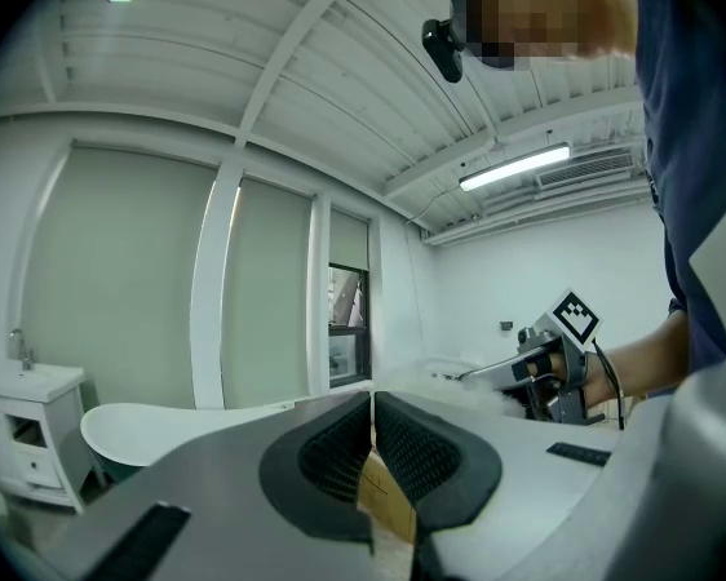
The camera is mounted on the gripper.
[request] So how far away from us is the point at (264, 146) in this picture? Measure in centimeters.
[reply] 140.5
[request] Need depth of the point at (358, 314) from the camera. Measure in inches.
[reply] 97.7
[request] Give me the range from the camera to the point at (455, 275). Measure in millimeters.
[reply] 3110
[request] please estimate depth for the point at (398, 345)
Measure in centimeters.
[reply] 237.2
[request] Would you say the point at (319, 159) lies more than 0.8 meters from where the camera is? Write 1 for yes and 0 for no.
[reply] 1
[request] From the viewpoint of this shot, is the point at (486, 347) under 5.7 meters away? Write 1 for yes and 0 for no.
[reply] 1
